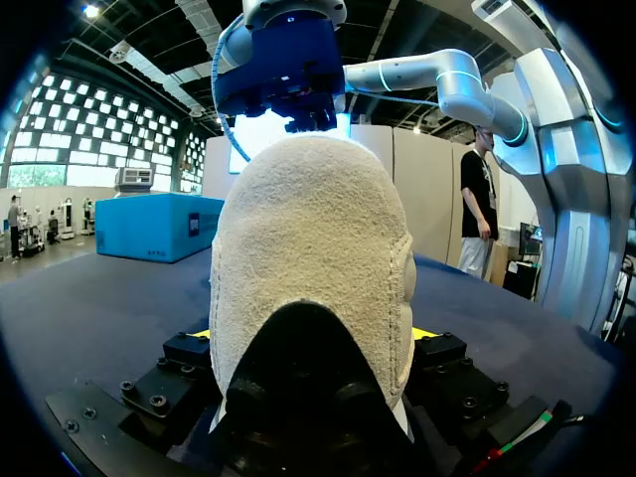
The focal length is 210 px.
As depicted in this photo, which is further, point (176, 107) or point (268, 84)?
point (176, 107)

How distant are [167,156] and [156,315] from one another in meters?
7.260

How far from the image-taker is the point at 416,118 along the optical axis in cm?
470.2

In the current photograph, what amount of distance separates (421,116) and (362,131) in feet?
13.314

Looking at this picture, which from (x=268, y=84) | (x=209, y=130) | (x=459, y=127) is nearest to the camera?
(x=268, y=84)

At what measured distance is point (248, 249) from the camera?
5.9cm

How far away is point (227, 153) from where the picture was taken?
2222mm

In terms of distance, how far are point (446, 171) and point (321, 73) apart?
254.2cm

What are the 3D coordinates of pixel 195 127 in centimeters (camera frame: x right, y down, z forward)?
(-421.7, -403.0, 564.0)

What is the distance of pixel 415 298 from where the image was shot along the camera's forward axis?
0.854 feet

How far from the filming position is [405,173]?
2050mm

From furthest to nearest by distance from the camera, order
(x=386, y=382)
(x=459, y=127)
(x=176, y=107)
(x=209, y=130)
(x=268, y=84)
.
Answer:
1. (x=209, y=130)
2. (x=176, y=107)
3. (x=459, y=127)
4. (x=268, y=84)
5. (x=386, y=382)

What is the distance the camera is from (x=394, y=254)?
0.199 feet

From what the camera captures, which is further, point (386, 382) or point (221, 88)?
point (221, 88)

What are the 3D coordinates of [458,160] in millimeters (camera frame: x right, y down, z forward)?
(1737, -1009, 1991)

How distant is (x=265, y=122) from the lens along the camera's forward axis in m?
1.542

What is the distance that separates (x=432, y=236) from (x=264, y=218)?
247.2cm

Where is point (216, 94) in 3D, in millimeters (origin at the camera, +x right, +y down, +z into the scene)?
(-85, -127, 131)

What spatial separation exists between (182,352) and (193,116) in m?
7.836

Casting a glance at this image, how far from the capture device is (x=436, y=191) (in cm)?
206.4

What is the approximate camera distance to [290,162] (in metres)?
0.061

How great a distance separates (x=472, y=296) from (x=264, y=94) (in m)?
0.370

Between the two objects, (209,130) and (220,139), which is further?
(209,130)
